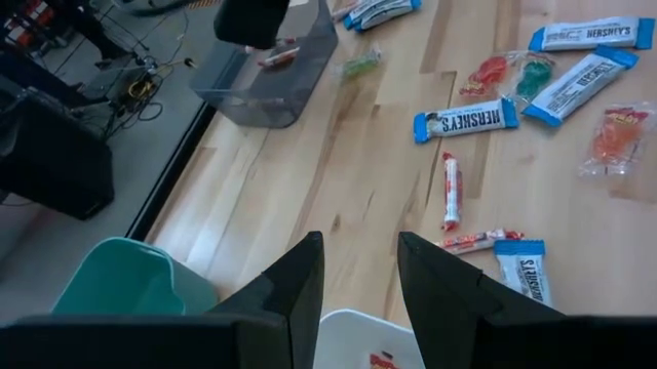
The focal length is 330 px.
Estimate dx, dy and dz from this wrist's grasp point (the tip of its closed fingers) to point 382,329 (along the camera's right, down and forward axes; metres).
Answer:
(0.021, 0.068, 0.094)

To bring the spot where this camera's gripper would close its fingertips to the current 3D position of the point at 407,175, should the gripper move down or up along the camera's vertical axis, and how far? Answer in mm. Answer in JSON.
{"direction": "up", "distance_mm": 31}

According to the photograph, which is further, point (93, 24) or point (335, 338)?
point (93, 24)

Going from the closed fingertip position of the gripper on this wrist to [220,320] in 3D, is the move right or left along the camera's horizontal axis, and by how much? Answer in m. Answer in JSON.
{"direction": "left", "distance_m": 0.022}

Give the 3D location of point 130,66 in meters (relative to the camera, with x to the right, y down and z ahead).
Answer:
(-1.866, -1.132, 3.066)

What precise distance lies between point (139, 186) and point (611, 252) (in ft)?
7.888

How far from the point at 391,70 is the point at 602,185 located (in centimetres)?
25.1

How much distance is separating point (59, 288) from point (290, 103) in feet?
7.531

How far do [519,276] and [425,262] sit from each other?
7.54 inches

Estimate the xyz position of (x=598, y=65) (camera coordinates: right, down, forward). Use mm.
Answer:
(234, -107, 287)

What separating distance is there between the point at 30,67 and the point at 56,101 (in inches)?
11.66

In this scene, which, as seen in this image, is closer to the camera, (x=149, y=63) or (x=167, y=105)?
(x=167, y=105)

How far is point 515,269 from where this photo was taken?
0.779ft

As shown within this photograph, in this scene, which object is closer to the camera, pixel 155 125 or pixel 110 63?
pixel 155 125

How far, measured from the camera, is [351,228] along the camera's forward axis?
1.065ft

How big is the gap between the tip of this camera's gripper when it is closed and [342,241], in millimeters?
214

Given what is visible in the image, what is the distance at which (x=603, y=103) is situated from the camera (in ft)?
0.919

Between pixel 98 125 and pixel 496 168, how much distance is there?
3.297 meters

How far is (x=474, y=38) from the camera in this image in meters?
0.379

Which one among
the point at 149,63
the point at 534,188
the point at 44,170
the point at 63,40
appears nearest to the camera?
the point at 534,188

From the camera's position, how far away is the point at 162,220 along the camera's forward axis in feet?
1.478

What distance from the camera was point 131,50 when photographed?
10.450 feet

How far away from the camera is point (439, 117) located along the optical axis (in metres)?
0.329

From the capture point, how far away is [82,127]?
95.43 inches

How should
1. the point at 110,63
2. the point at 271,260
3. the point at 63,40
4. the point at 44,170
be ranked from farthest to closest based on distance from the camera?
the point at 63,40, the point at 110,63, the point at 44,170, the point at 271,260

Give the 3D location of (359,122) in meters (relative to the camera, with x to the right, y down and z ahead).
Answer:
(0.033, -0.076, 0.389)

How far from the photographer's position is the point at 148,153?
2.304 m
